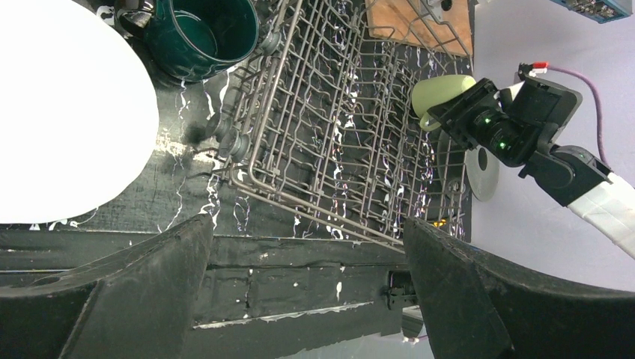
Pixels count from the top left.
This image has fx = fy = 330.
- Is the dark teal mug on the left-hand side of the gripper?
- yes
- Could you check whether the gripper is right or left of the white plate @ x=80, y=111 in this image?
- right
- Judging by the image, which way, down or up, should the white plate @ x=80, y=111 go to reach the dark teal mug?
- up
- If the gripper travels 6 centimeters the way it's pointing, do its fingertips stop short of the point level with the white plate @ x=80, y=111?
- yes
